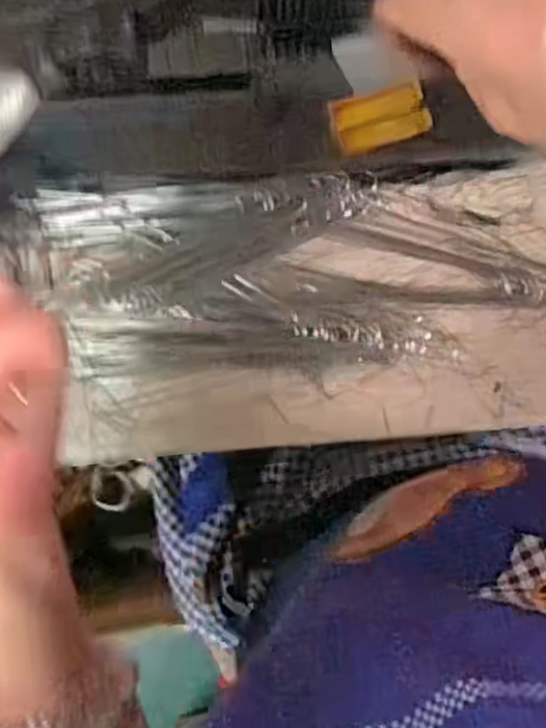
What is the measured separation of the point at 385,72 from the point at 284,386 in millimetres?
220

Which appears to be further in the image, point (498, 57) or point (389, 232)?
point (389, 232)

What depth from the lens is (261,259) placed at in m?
0.419

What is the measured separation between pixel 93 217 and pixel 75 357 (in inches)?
3.30

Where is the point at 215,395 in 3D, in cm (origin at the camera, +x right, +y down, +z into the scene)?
(-3.3, 1.6, 43.4)

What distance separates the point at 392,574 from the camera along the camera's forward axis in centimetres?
29.4

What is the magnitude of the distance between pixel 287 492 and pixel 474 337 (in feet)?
0.517

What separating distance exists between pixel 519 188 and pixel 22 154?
29.8 centimetres

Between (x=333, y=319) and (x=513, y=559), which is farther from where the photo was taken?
(x=333, y=319)

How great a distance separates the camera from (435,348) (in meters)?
0.420

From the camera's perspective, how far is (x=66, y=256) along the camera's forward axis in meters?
0.431

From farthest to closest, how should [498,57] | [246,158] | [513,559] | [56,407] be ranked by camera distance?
[246,158] → [513,559] → [56,407] → [498,57]

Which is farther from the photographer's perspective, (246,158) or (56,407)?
(246,158)

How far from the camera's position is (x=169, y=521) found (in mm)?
530

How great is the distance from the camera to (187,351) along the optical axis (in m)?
0.432

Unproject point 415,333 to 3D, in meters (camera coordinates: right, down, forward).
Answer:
(0.087, -0.020, 0.420)

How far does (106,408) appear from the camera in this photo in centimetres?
43.4

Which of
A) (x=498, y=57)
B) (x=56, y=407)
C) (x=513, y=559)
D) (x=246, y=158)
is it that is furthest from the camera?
(x=246, y=158)

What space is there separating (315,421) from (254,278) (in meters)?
0.093

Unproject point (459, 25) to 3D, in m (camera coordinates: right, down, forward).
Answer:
(0.060, -0.109, 0.209)

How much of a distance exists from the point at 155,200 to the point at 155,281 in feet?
0.159

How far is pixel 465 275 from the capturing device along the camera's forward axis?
41.4 centimetres

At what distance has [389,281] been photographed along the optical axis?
41.7 centimetres
